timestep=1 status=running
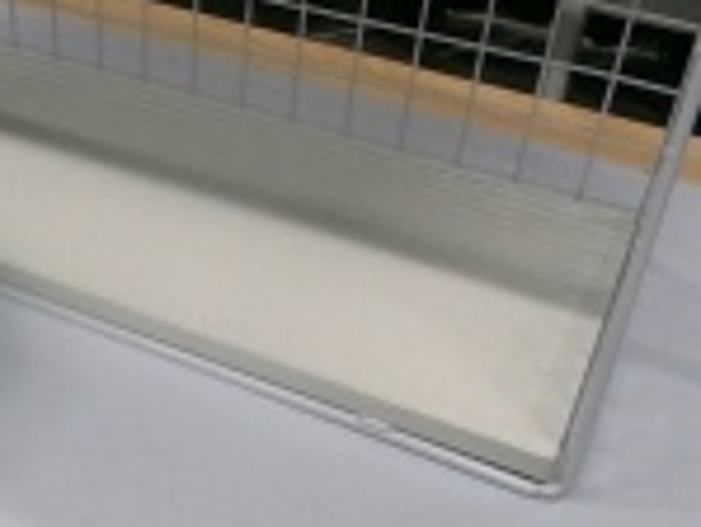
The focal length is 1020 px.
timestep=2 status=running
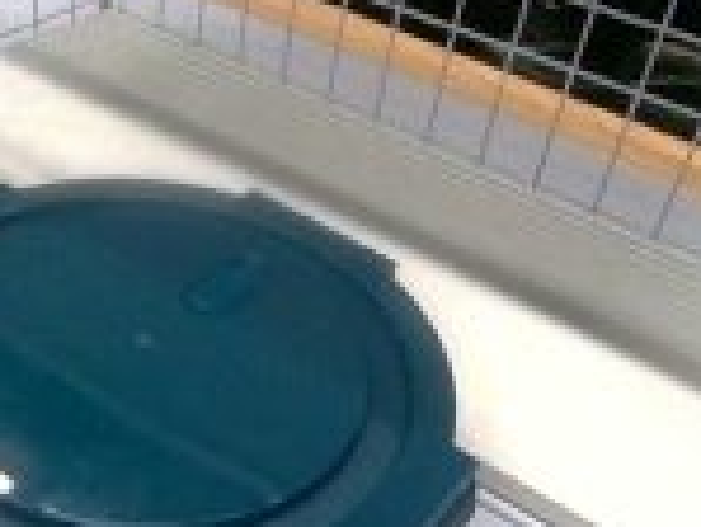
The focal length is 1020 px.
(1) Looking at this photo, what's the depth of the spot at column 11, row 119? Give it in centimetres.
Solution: 41.0 cm
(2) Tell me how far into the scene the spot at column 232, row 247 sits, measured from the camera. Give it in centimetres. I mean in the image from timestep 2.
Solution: 26.8 cm
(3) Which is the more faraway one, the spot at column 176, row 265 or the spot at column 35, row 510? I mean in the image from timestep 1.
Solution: the spot at column 176, row 265
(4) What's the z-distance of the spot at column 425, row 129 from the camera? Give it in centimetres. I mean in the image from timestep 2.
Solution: 45.8 cm
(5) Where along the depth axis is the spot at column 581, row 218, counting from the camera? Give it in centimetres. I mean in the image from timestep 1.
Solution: 41.8 cm
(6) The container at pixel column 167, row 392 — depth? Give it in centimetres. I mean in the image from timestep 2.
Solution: 22.1 cm
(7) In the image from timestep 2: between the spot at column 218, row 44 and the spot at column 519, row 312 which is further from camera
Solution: the spot at column 218, row 44
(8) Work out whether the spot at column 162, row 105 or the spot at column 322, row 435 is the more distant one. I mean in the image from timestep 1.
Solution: the spot at column 162, row 105
